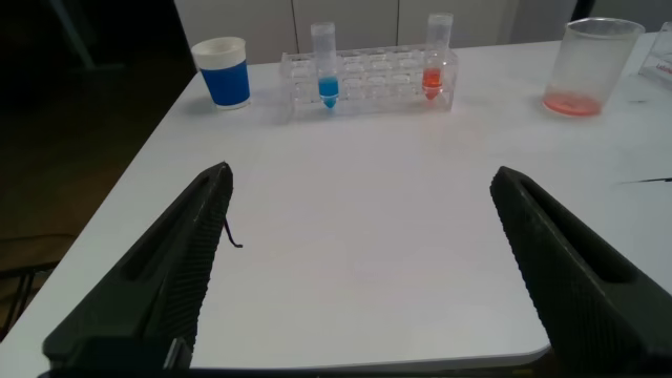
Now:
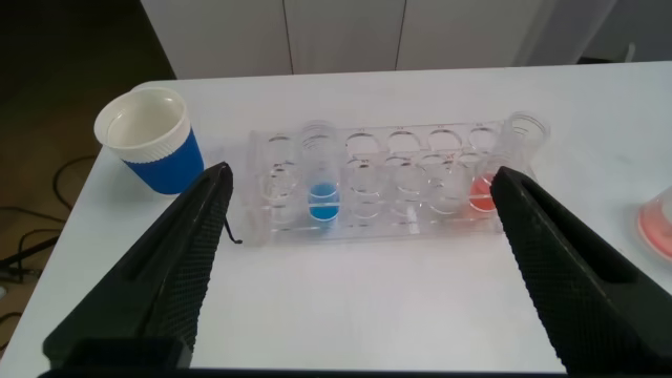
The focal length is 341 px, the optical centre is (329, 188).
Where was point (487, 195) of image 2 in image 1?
[431, 78]
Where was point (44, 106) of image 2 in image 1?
[98, 163]
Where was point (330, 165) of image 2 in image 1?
[330, 64]
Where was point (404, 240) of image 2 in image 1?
[382, 117]
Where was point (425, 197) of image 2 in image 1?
[389, 74]
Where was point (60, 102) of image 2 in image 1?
[112, 159]
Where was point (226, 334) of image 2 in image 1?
[263, 158]
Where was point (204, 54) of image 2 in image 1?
hidden
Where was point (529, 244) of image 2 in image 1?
on the gripper
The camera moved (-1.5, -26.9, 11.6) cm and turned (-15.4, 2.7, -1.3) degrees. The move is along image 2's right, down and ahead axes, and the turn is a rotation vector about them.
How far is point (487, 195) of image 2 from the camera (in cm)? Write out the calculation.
Match in image 1: (431, 78)
Lens distortion: small
Without the rotation = (431, 78) rotated by (15.4, -2.7, 1.3) degrees = (430, -31)
Disparity in y = -31 - 195 = -226 px
Pixels from centre = -31 - 188 = -219 px
Depth = (focal length · move down - pixels from centre · move ahead) / disparity = (341 · (-26.9) - (-219) · 11.6) / (-226) = (-9172.9 - (-2540.4)) / (-226) = -6632.5 / (-226) = 29.3 cm
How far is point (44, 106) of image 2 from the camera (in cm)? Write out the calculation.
Match in image 1: (98, 163)
Lens distortion: small
Without the rotation = (98, 163) rotated by (15.4, -2.7, 1.3) degrees = (60, 58)
Disparity in y = 58 - 106 = -48 px
Pixels from centre = 58 - 188 = -130 px
Depth = (focal length · move down - pixels from centre · move ahead) / disparity = (341 · (-26.9) - (-130) · 11.6) / (-48) = (-9172.9 - (-1508)) / (-48) = -7664.9 / (-48) = 159.7 cm
